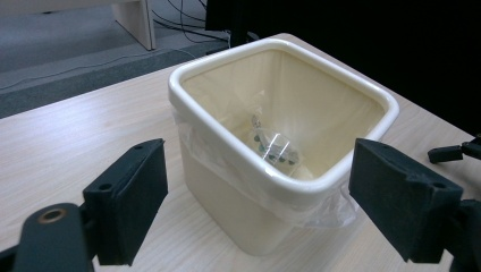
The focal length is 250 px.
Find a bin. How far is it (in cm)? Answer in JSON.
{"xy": [266, 82], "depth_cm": 31.0}
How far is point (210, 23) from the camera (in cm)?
167.6
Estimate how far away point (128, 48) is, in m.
1.686
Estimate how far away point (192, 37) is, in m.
1.897
